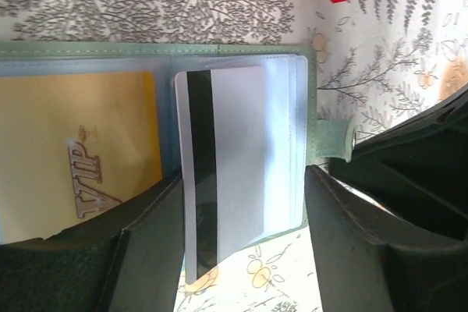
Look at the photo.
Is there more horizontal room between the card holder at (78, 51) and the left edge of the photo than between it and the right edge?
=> no
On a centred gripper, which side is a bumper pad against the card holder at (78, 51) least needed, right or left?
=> right
